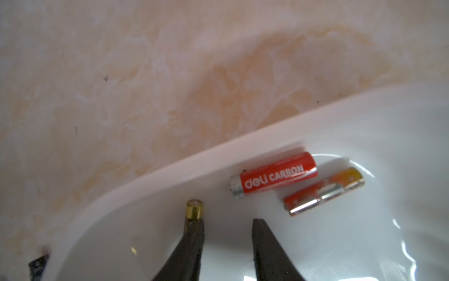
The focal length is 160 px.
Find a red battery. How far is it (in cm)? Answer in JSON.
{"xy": [295, 169], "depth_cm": 9.0}
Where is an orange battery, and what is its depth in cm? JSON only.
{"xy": [348, 179], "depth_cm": 9.1}
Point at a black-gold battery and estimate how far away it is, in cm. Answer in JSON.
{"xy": [194, 210], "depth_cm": 10.5}
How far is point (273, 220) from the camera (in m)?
0.101
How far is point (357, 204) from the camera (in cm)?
9.3
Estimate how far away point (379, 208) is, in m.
0.091
